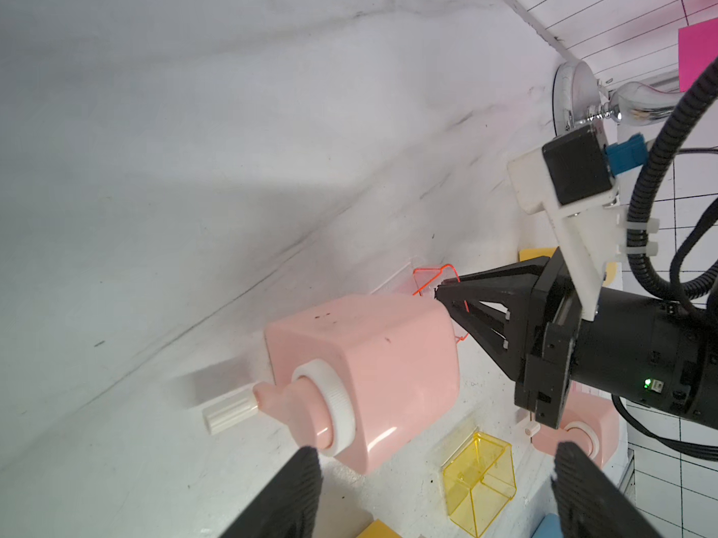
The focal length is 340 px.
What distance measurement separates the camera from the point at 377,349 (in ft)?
0.438

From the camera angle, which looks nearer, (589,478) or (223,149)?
(589,478)

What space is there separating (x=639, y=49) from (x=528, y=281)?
0.499m

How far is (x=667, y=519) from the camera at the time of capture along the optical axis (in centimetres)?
61.2

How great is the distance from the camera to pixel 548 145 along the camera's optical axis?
0.510 feet

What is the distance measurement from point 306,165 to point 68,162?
9.7 cm

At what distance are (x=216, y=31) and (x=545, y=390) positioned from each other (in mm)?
237

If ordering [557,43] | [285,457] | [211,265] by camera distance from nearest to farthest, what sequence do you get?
[211,265], [285,457], [557,43]

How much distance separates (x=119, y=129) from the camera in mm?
153

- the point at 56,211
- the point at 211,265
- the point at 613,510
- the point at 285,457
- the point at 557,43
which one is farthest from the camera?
the point at 557,43

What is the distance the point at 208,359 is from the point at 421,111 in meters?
0.214

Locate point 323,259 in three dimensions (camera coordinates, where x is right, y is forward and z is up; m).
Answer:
(-0.019, 0.210, 0.006)

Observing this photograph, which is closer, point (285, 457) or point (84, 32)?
point (84, 32)

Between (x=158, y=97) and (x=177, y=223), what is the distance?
50 millimetres

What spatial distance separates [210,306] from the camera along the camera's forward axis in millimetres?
174

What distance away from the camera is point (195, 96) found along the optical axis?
6.66 inches

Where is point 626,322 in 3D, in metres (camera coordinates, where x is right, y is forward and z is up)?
(0.145, 0.163, -0.027)

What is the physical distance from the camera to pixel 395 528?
25.0 centimetres

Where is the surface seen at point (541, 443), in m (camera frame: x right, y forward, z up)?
(0.209, 0.364, -0.188)

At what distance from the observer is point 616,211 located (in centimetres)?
15.6

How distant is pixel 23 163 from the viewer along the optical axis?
13.9 centimetres

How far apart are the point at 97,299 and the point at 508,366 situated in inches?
8.34

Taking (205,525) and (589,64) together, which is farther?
(589,64)
